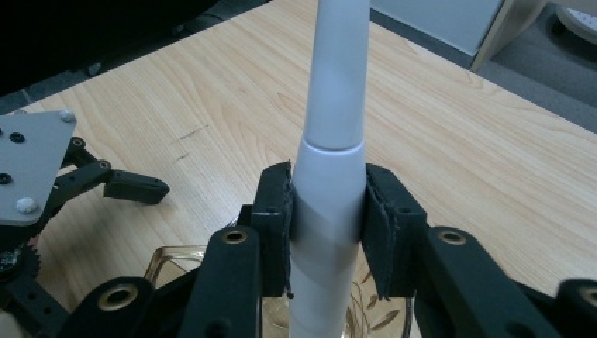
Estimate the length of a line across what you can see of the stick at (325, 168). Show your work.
True size ≈ 2.1 cm
Edges: (293, 168), (365, 169)
Apparent size = √((365 - 293)² + (169 - 168)²) = 72 px
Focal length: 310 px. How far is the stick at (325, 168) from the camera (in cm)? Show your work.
Depth = focal length · true size / apparent size = 310 · 2.1 / 72 = 9.0 cm
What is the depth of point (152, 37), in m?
1.342
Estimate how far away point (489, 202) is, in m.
0.242
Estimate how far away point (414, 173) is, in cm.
25.8
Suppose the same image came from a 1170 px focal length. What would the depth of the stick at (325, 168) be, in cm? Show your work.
Depth = focal length · true size / apparent size = 1170 · 2.1 / 72 = 34.1 cm
